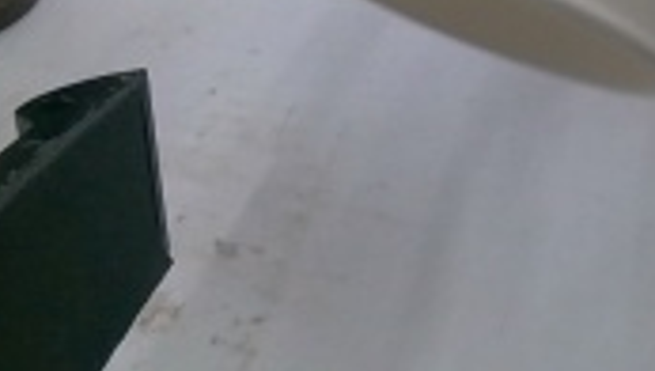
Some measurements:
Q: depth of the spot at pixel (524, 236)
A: Approx. 28.8 cm.
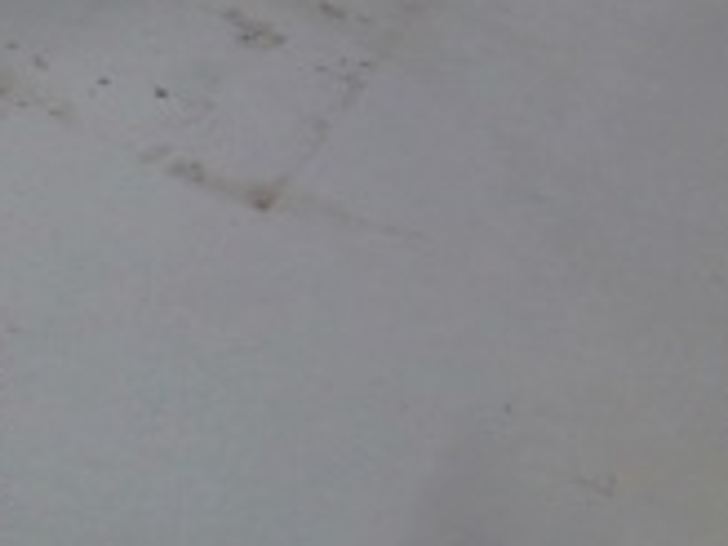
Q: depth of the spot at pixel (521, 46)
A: Approx. 29.6 cm.
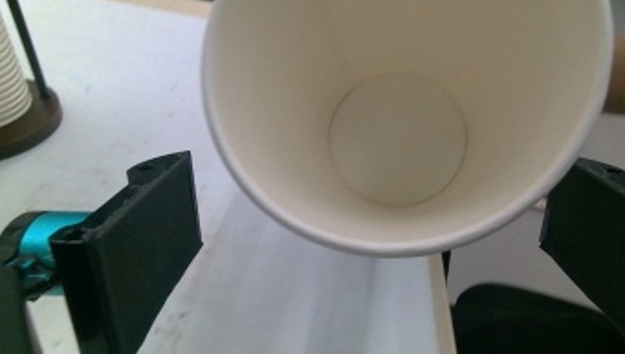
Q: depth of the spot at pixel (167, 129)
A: Approx. 34.3 cm.
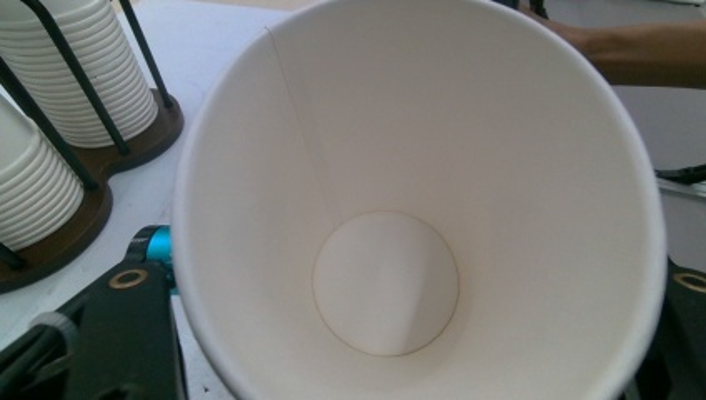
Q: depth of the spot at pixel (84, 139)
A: Approx. 27.2 cm.
